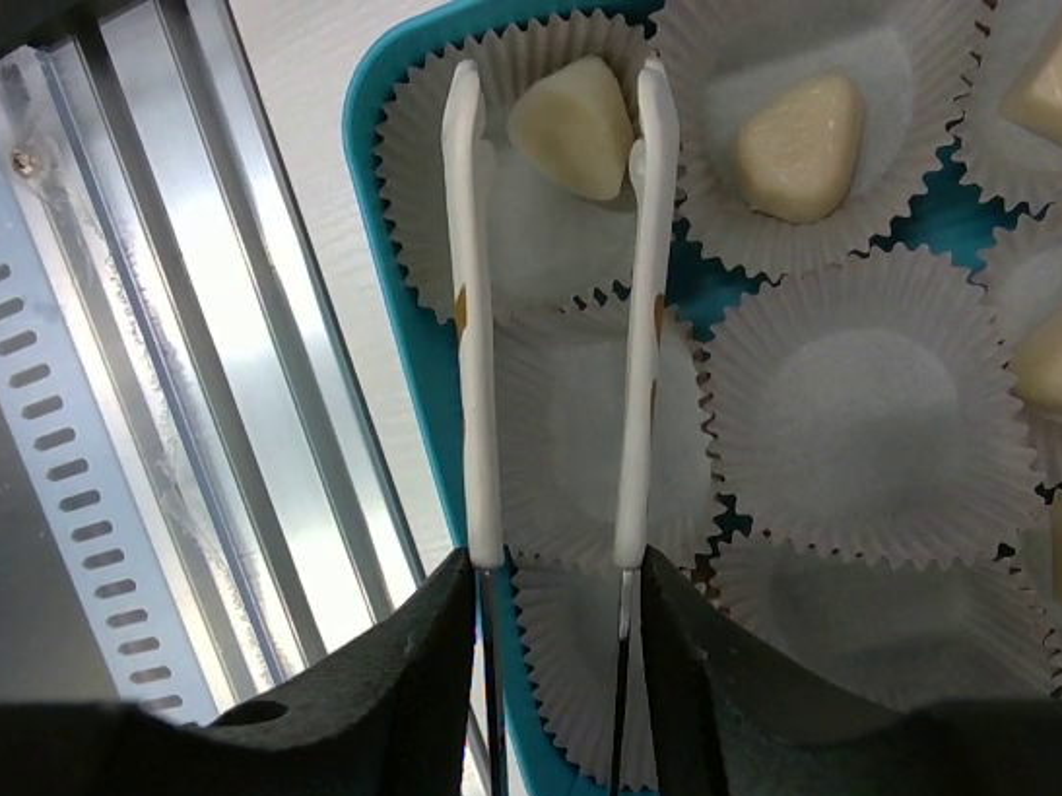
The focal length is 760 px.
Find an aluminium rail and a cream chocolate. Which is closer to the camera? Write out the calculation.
Aluminium rail: at (241, 389), depth ≈ 23.5 cm
Cream chocolate: at (571, 121), depth ≈ 16.9 cm
Comparison: 16.9 < 23.5
Answer: cream chocolate
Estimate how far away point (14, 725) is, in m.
0.034
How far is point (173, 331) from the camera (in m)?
0.235
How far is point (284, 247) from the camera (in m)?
0.223
